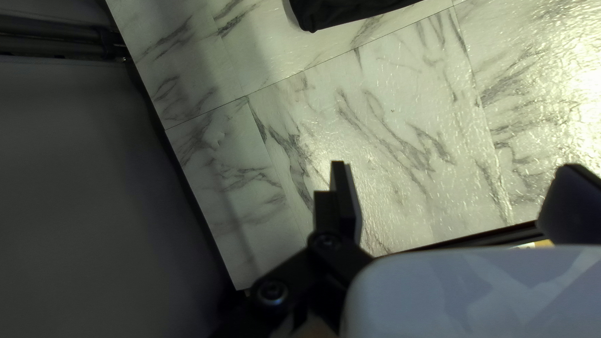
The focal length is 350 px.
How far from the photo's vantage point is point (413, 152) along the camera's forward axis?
1.613 feet

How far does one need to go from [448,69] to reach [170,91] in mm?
414

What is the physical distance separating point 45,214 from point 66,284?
8.2cm

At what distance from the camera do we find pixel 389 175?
507mm

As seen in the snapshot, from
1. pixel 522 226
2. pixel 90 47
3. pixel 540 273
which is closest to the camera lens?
pixel 540 273

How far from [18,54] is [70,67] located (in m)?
0.07

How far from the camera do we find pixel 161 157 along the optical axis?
0.58 metres

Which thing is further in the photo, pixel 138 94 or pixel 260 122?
pixel 138 94

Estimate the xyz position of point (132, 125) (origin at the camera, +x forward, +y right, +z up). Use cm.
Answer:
(55.3, -26.7, 7.0)

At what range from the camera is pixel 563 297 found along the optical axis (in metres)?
0.07

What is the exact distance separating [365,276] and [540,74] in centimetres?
47.9

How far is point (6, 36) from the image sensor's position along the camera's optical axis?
1.333 feet

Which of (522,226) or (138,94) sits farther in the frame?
(138,94)

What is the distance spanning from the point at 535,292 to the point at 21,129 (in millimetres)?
496

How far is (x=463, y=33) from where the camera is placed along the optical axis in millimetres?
442

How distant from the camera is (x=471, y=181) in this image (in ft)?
1.58

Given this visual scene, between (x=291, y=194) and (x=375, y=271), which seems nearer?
(x=375, y=271)

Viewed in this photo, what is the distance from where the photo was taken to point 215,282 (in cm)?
60.8

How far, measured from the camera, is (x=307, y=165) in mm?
534

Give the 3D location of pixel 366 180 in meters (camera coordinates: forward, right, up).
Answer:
(0.517, 0.098, -0.017)

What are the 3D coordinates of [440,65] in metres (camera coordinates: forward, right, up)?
(0.457, 0.183, 0.135)

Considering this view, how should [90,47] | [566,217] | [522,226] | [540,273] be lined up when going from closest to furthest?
[540,273] < [566,217] < [522,226] < [90,47]

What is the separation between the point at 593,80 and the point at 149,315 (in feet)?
2.10
